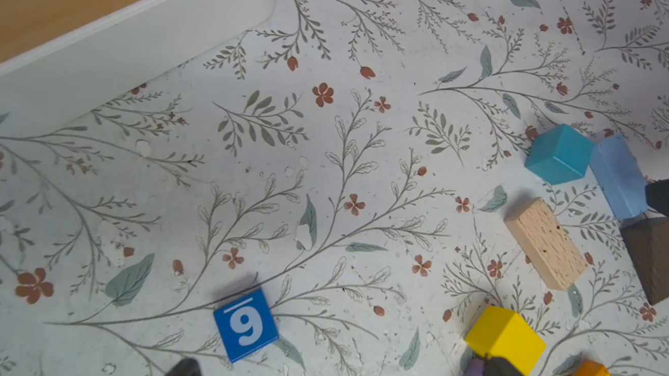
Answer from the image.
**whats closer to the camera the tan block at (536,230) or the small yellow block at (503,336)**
small yellow block

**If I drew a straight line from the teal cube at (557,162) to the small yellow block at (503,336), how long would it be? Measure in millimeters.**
124

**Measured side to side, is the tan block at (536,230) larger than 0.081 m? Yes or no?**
No.

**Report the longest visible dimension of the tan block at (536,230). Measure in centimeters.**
6.3

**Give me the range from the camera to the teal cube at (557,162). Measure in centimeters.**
25.2

